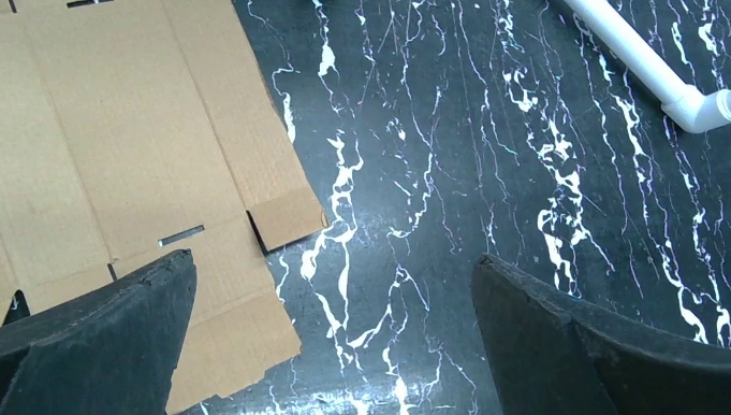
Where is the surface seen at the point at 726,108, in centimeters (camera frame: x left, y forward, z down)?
(-34.5, 45.9, -9.5)

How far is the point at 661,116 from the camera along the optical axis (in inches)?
19.75

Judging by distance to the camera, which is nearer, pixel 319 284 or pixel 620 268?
pixel 319 284

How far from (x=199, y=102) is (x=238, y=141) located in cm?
3.9

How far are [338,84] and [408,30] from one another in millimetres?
89

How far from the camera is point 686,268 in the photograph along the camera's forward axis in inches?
18.35

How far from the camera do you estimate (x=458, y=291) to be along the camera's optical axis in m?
0.367

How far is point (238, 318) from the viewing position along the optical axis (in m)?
0.298

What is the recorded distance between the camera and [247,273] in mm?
308

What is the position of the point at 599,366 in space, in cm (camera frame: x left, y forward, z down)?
(-3.9, 7.9, 2.6)

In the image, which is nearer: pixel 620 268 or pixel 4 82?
pixel 4 82

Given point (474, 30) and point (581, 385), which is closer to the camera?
point (581, 385)

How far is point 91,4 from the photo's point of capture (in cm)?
30.8

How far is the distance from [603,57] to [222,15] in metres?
0.383

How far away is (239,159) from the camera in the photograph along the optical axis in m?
0.322

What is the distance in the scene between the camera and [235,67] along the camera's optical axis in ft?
1.105

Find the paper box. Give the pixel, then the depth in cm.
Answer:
(107, 137), 29.4 cm

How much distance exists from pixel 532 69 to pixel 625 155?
0.418ft
